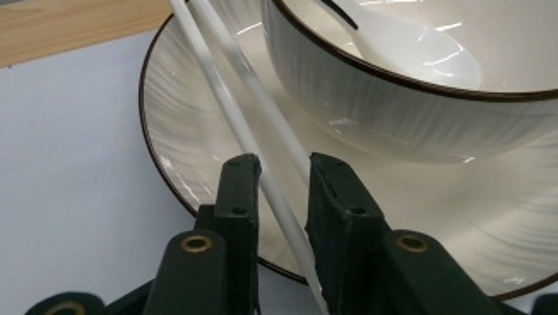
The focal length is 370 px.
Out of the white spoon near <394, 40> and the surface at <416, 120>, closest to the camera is the surface at <416, 120>.
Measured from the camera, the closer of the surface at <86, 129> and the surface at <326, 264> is the surface at <326, 264>.
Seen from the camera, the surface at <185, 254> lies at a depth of 64 millimetres.
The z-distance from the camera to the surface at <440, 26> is 163 millimetres.
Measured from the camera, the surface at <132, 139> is 164 millimetres away.
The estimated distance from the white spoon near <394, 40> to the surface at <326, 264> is 104 millimetres.
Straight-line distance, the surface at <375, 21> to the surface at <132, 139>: 114 millimetres.
